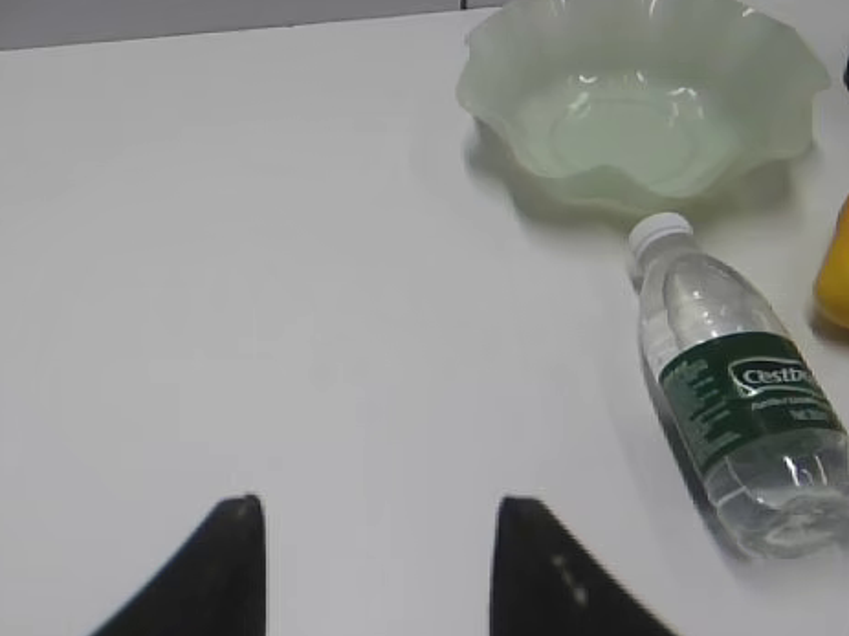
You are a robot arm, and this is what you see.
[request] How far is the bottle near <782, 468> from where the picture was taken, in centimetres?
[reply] roughly 34.0 cm
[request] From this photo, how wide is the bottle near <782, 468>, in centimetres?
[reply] roughly 5.6 cm
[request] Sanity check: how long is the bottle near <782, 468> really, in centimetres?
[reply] roughly 17.9 cm
